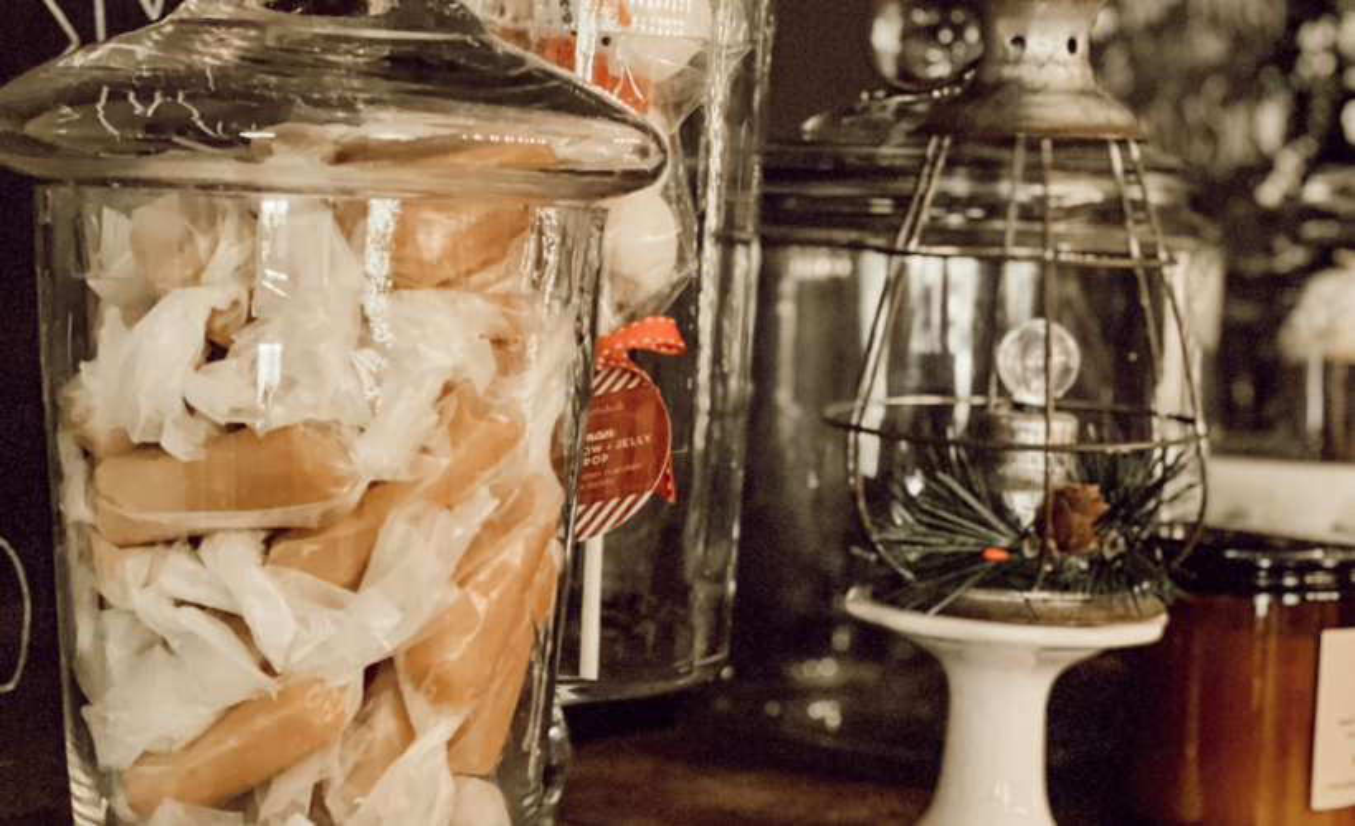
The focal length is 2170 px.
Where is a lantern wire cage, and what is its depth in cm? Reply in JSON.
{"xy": [1022, 427], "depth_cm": 67.9}
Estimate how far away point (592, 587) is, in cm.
63.9
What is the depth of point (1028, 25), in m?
0.624
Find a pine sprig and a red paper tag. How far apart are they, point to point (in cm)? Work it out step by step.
Pine sprig: at (1003, 549), depth ≈ 63.3 cm
Red paper tag: at (625, 431), depth ≈ 62.2 cm
Difference in the image plane ≈ 11.5 cm
Depth difference = 63.3 - 62.2 = 1.1 cm
Distance = √(difference in the image plane² + depth difference²) = √(11.5² + 1.1²) = 11.6 cm
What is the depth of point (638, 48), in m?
0.604
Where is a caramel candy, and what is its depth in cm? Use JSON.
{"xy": [220, 486], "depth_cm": 48.4}
